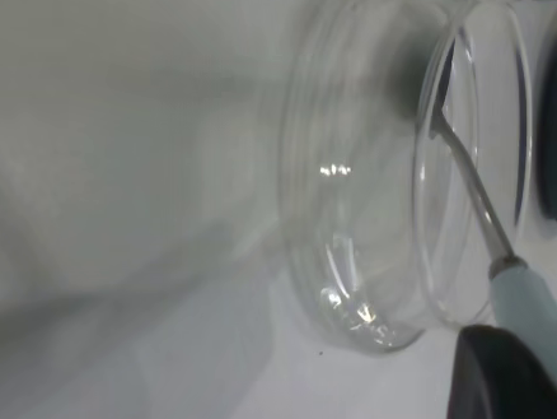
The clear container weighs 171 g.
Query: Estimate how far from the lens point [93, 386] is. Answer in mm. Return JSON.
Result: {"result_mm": 124}
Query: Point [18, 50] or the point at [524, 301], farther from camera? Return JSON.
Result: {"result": "point at [524, 301]"}
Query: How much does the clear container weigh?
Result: 171 g
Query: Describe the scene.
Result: A clear, round glass or plastic container rests on a pale surface. A utensil with a thin metal shaft and a pale blue-grey handle reaches into its opening, and a dark gripper finger is visible near the handle. Soft shadows fall across the surface.
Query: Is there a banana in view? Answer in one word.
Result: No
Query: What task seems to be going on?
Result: Using a utensil in a clear container
